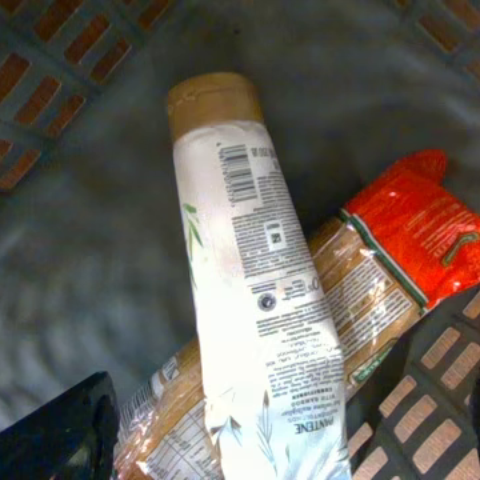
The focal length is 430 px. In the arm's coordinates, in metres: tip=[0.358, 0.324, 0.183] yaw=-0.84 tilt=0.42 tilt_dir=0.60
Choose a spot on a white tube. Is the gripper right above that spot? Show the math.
White tube: at (250, 268)
Spot straight below the gripper: (282, 305)
Error right in the picture: about -0.014 m
Error up in the picture: about 0.017 m
Picture right, in the arm's axes = (cos(yaw), sin(yaw)) = (cos(-0.84), sin(-0.84)) = (0.667, -0.745)
Picture up, in the arm's axes = (-sin(yaw), cos(yaw)) = (0.745, 0.667)
Move = error right * picture right + error up * picture up = -0.014 * (0.667, -0.745) + 0.017 * (0.745, 0.667) = (0.003, 0.022) m
New position = tip + move = (0.358, 0.324) + (0.003, 0.022) = (0.361, 0.346) m
Length of the move = sqrt(0.003^2 + 0.022^2) = 0.022 m
Lined up (within 0.02 m)? 0.022 >= 0.02, so no
